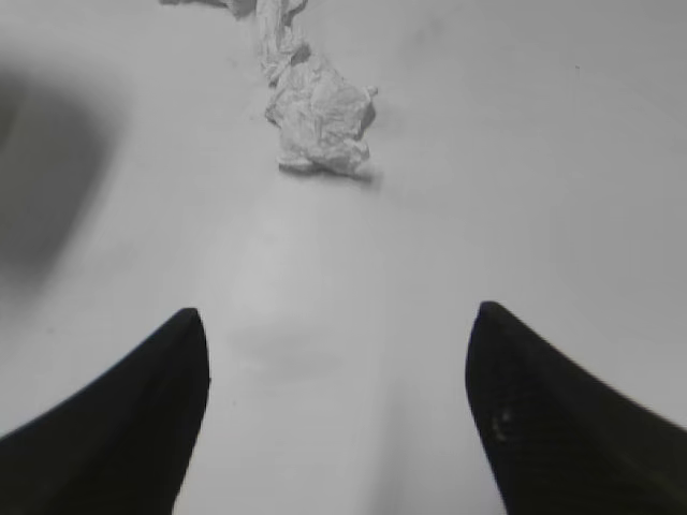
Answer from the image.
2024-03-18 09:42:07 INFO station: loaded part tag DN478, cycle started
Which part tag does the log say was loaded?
DN478
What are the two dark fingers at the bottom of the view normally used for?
gripping and picking things up
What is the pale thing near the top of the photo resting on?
a smooth, light-coloured surface
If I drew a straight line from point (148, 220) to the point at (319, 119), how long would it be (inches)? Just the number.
4.9
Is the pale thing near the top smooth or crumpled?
crumpled
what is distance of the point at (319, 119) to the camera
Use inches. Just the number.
13.1
